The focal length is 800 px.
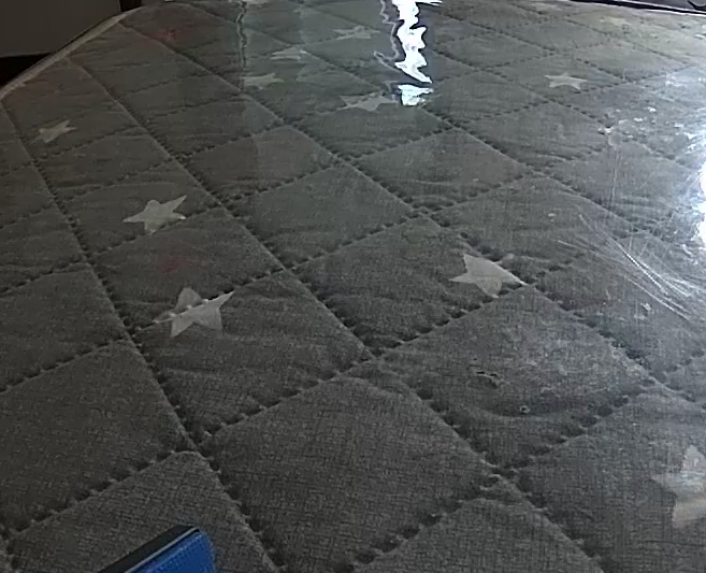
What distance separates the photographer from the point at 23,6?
2491 mm

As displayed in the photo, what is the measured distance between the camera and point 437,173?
0.314 meters

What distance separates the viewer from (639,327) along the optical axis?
0.732 ft

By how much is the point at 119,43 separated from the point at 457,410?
427mm

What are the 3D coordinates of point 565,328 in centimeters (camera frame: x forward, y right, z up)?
(22.5, 6.1, -1.2)

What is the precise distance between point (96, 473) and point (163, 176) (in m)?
0.169

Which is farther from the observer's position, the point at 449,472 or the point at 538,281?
the point at 538,281

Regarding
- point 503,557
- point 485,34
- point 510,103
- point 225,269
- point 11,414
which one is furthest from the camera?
point 485,34

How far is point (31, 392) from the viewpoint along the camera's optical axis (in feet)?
0.724

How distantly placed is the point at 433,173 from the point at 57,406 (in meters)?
0.172

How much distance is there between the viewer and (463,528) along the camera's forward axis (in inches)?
6.65

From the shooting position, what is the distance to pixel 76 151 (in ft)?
1.213

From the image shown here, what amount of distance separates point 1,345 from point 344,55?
277mm

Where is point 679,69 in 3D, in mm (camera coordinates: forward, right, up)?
(419, 183, 128)

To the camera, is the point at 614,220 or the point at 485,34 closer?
the point at 614,220

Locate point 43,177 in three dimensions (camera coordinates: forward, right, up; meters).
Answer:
(0.346, -0.144, 0.051)

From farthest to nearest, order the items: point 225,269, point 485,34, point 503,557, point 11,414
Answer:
point 485,34, point 225,269, point 11,414, point 503,557

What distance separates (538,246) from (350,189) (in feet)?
0.262

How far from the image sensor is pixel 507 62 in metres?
0.427

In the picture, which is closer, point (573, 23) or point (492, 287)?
point (492, 287)

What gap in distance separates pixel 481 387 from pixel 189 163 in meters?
0.188

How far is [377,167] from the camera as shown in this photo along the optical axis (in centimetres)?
32.2

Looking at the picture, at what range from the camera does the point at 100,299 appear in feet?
0.844
